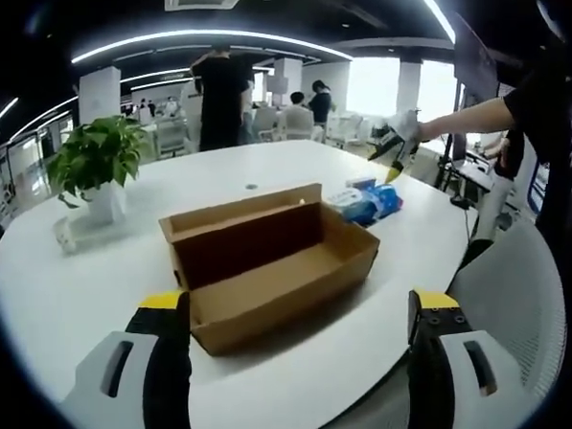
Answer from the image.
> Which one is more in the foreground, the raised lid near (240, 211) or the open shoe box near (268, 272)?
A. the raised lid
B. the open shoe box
B.
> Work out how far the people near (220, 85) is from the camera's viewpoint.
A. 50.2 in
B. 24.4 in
A.
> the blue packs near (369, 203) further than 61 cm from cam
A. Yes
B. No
B.
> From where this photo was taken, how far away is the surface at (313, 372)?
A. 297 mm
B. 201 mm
B.
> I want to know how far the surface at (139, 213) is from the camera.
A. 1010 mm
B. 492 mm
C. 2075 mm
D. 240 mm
B.
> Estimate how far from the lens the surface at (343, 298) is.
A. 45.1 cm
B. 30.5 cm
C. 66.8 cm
B.
